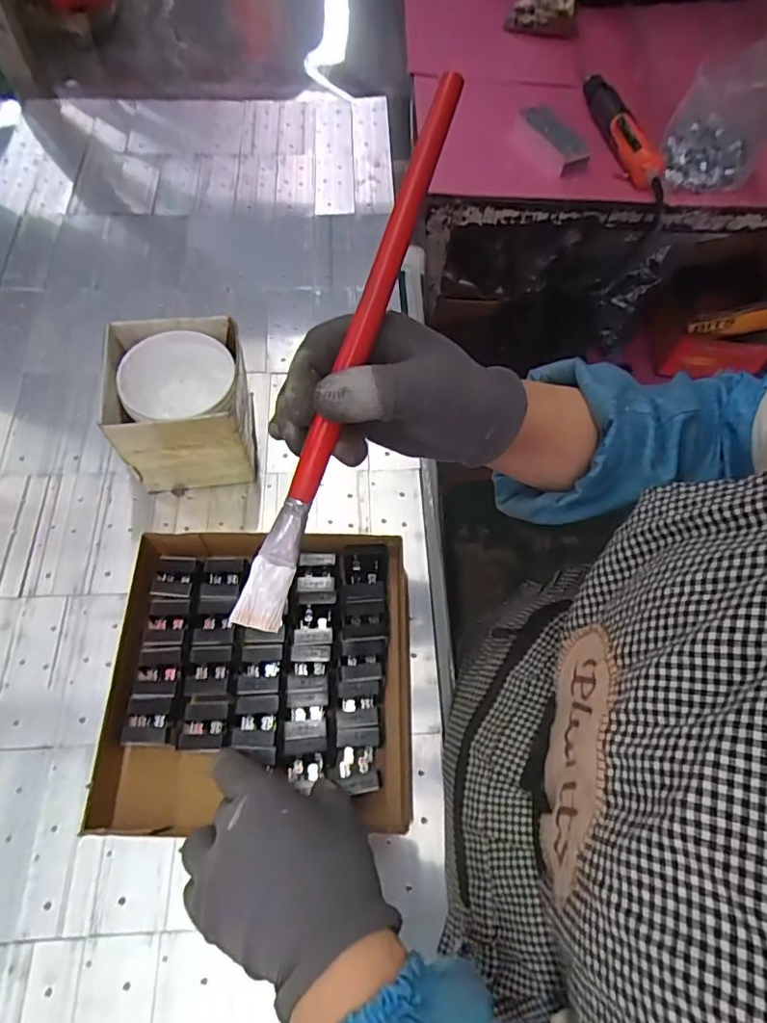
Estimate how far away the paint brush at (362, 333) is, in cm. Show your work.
Opposite edges: (462, 77), (248, 630)
True span parallel to the image plane: about 28.9 cm
Span in the image = sqrt((462 - 248)^2 + (630 - 77)^2) = 593 px
Focal length: about 560 px
Depth = focal length * true span / span in the image = 560 * 28.9 / 593 = 27.3 cm
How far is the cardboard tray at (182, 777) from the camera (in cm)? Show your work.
Opposite edges: (99, 731), (412, 731)
True span parallel to the image plane: about 24.3 cm
Span in the image = 412 - 99 = 313 px
Depth = focal length * true span / span in the image = 560 * 24.3 / 313 = 43.5 cm
